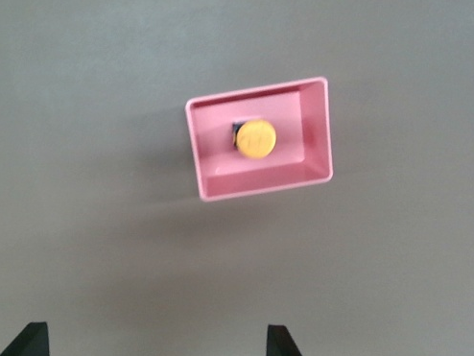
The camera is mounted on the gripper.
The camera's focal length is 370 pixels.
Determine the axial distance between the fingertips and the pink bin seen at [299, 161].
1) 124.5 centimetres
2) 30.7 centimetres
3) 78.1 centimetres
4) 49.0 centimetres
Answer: 2
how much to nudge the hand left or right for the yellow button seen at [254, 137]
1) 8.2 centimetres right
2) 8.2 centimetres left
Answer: 1
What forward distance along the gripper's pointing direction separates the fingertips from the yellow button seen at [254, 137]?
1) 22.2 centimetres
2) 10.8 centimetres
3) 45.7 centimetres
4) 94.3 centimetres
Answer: 1
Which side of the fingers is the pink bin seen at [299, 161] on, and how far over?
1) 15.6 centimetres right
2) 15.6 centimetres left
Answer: 1
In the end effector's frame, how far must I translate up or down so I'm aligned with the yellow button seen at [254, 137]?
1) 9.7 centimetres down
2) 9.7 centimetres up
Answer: 2
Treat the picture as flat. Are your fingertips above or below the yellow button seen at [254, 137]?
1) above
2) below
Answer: 2
